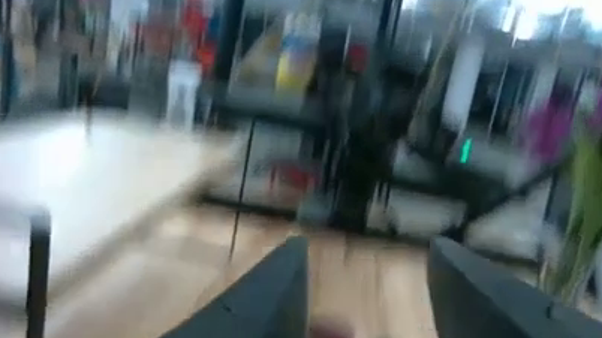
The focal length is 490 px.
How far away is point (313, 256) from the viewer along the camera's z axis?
2.186ft

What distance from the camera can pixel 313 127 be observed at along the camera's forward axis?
994mm

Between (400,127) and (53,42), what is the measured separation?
3.108 m

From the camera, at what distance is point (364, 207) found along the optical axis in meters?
0.747

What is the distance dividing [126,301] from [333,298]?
0.223 m

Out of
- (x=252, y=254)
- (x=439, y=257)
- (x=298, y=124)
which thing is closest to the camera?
(x=439, y=257)

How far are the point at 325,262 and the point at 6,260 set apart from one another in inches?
18.01

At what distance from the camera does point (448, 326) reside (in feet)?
0.295

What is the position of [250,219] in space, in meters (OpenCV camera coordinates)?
(-0.077, 0.078, 0.761)

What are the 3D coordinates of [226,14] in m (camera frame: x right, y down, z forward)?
(-0.157, -0.331, 1.048)

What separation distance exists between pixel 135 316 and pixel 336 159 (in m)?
0.390

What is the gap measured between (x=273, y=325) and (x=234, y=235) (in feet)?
2.080

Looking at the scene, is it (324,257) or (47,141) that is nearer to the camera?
(47,141)

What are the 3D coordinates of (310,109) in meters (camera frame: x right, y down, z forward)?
(0.023, -0.127, 1.051)

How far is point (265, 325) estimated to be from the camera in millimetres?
66

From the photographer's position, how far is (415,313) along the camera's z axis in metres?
0.554

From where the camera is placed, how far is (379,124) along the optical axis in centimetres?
58.3

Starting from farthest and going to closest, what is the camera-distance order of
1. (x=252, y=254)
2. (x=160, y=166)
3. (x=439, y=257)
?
(x=252, y=254)
(x=160, y=166)
(x=439, y=257)

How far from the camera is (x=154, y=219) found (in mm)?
331

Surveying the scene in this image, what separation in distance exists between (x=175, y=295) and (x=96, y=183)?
187mm

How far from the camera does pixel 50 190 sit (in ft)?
1.121

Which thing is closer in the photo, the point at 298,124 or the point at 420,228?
the point at 420,228

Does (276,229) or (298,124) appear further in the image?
(298,124)
